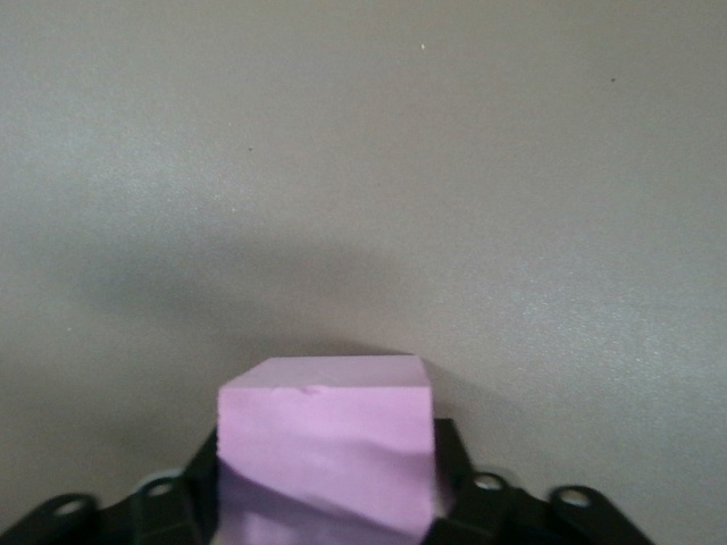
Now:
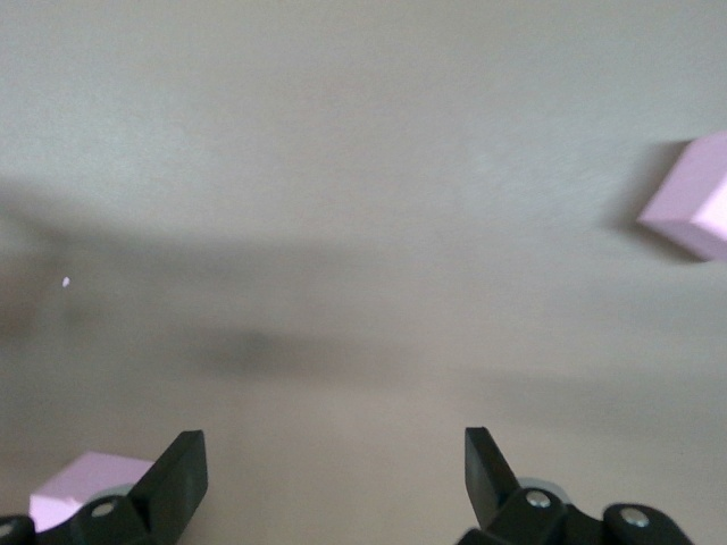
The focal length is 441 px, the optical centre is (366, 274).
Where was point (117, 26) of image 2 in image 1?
[201, 188]
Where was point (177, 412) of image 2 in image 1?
out of view
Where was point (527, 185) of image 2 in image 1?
out of view
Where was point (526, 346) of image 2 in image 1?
out of view
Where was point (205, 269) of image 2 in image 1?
out of view
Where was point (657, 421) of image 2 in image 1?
out of view
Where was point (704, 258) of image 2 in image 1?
out of view
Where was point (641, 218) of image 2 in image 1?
out of view
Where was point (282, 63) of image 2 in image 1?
[454, 329]
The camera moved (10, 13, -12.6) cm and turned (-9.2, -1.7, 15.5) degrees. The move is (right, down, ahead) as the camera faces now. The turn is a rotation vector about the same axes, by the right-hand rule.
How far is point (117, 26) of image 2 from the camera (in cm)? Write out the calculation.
In image 1: (201, 188)
Lens distortion: small
Corrected for the turn = (201, 188) rotated by (9.2, 1.7, -15.5) degrees = (183, 162)
Disparity in y = 162 − 26 = 136 px
Pixels from centre = 162 − 274 = -112 px
Depth = (focal length × move down − pixels from centre × move ahead) / disparity = (441 × 13 − (-112) × (-12.6)) / 136 = (5733 − 1411.2) / 136 = 4321.8 / 136 = 31.8 cm
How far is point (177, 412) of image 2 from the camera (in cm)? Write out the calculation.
In image 1: out of view, so can't triangulate
Depth ≈ 34.8 cm
